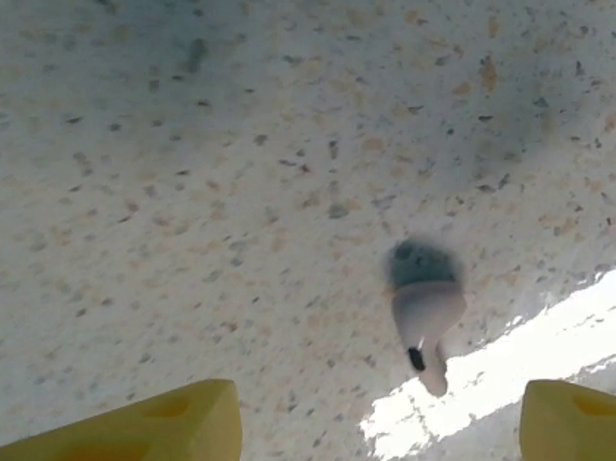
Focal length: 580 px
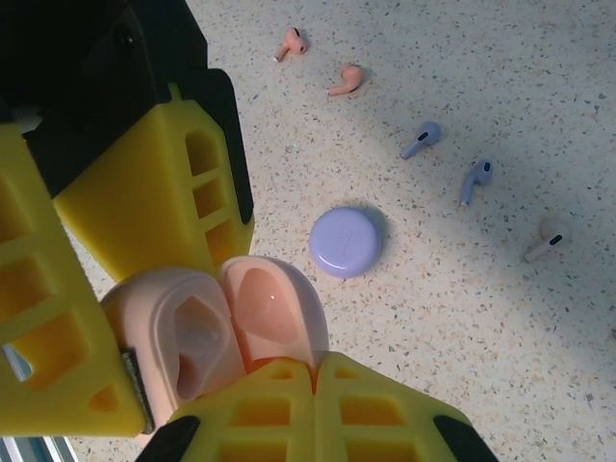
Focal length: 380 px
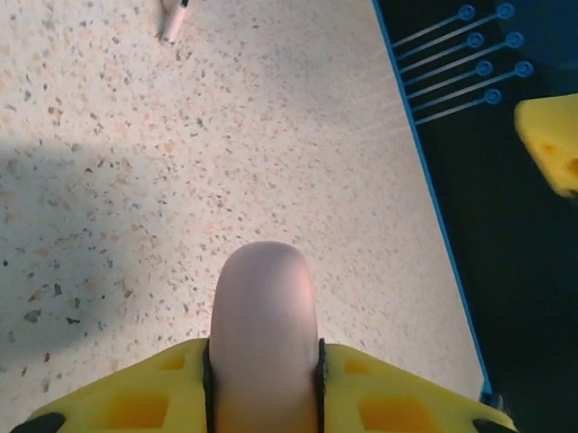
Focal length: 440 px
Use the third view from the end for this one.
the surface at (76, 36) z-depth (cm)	12.3
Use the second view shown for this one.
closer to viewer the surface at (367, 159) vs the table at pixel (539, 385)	table at pixel (539, 385)
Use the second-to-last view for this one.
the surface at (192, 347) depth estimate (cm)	8.0
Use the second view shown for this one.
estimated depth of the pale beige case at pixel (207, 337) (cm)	8.2
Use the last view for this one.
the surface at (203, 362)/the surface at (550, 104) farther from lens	surface at (550, 104)
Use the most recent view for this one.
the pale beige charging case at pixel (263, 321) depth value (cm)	7.8
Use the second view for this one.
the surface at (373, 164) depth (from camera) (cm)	28.1
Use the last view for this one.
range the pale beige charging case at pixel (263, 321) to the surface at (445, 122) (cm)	55.8
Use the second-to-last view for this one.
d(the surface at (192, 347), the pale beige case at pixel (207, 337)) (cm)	0.4
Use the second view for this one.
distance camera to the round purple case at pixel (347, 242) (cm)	24.9
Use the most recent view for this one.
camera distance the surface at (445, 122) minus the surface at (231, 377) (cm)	50.0
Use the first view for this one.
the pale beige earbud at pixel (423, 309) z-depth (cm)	12.1
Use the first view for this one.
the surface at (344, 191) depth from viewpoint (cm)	12.5
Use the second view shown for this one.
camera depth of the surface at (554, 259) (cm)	23.2
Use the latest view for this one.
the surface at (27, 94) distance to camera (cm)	12.7
